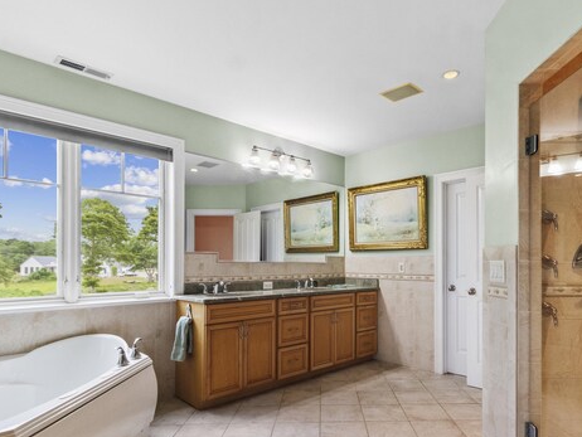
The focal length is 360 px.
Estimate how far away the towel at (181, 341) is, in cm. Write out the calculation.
Edges: (186, 315), (178, 362)
Actual size ≈ 37.0 cm
Apparent size = √((186 - 178)² + (362 - 315)²) = 48 px
Depth = focal length × actual size / apparent size = 360 × 37.0 / 48 = 277.5 cm
